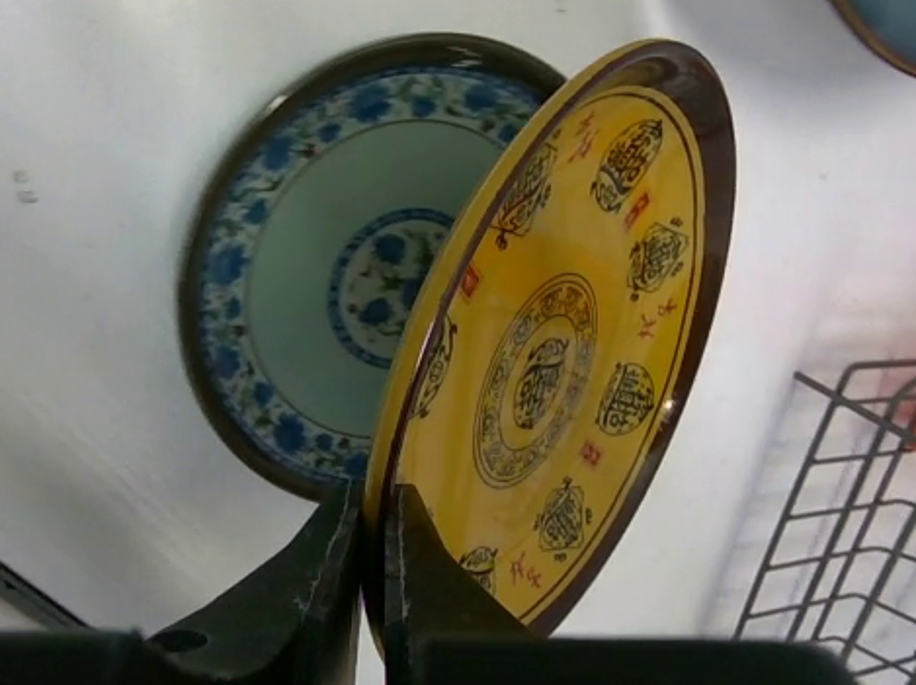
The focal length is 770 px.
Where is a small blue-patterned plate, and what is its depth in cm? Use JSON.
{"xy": [334, 201], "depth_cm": 22.4}
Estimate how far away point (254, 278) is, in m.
0.224
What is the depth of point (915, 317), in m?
0.358
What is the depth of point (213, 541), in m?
0.265
